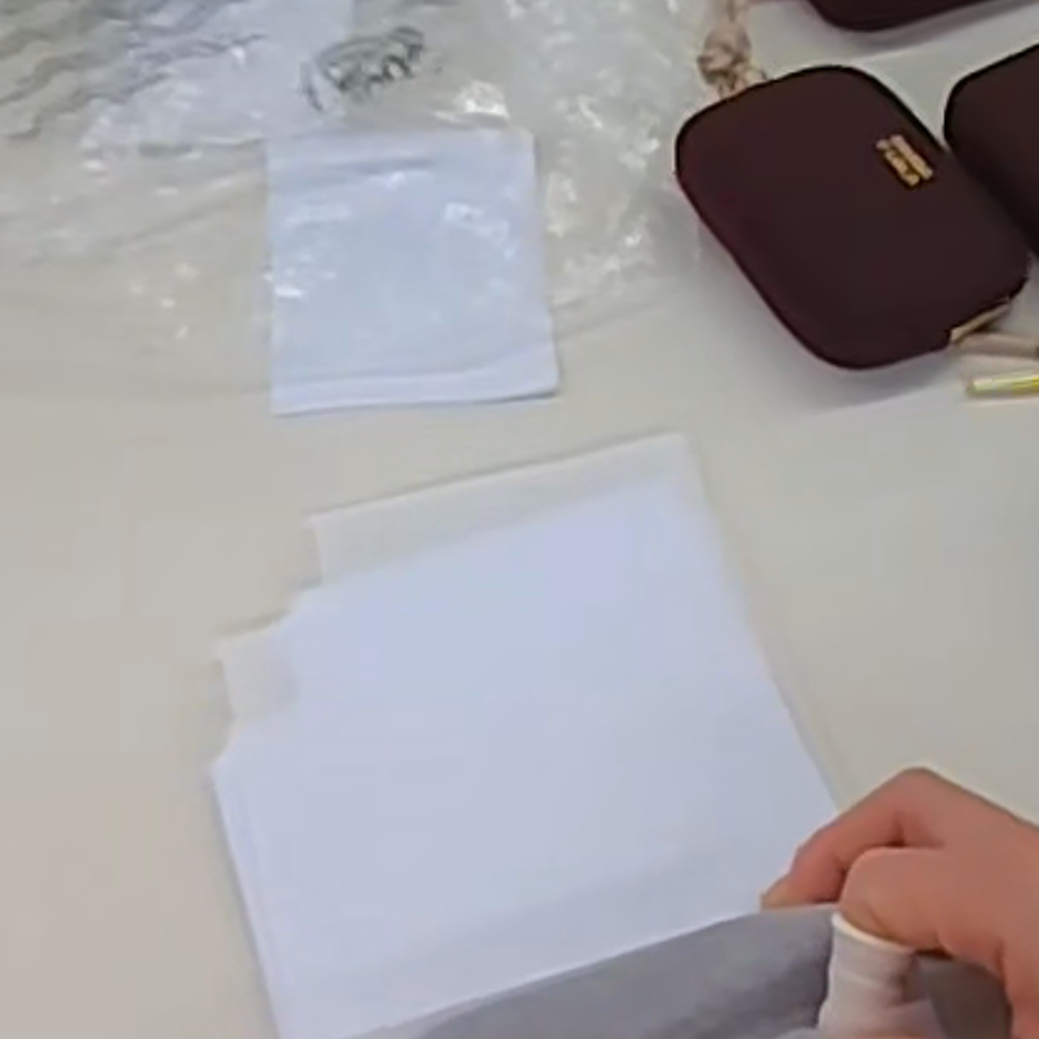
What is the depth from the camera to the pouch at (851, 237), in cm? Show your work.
Edges: (743, 89), (943, 350)
Physical size across the line of sight ≈ 10.7 cm
Size in pixels = √((943 − 743)² + (350 − 89)²) = 329 px
Focal length ≈ 1540 px
Distance from the camera = focal length × physical size / size in pixels = 1540 × 10.7 / 329 = 50.1 cm
